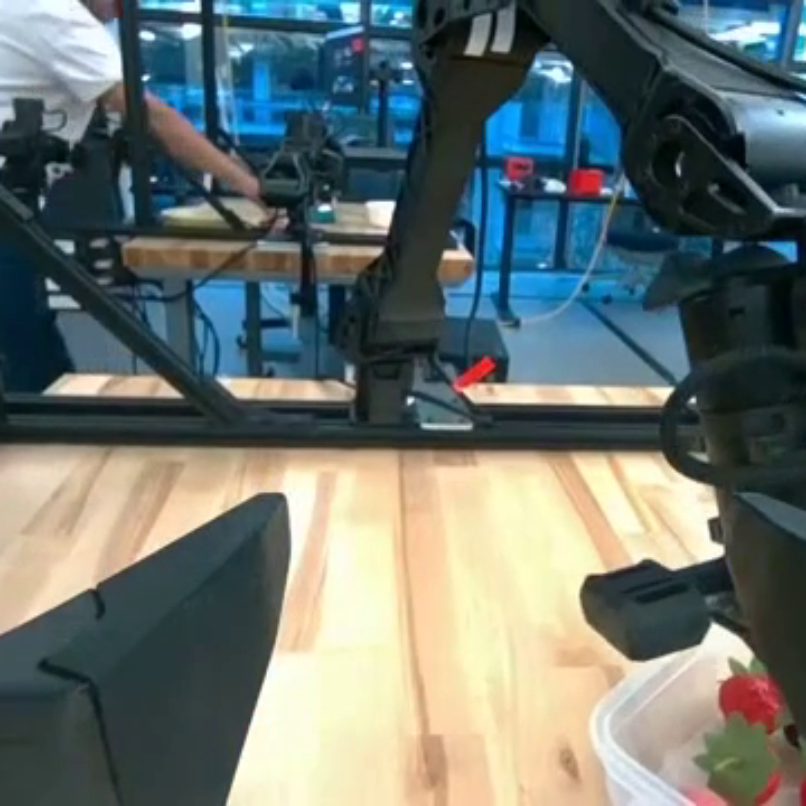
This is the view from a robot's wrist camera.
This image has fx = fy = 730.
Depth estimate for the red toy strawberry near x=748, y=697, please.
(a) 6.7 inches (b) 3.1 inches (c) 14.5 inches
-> c
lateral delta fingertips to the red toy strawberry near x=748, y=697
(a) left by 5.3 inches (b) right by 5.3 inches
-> b
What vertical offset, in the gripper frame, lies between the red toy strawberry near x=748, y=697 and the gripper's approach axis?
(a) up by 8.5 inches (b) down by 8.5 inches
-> b
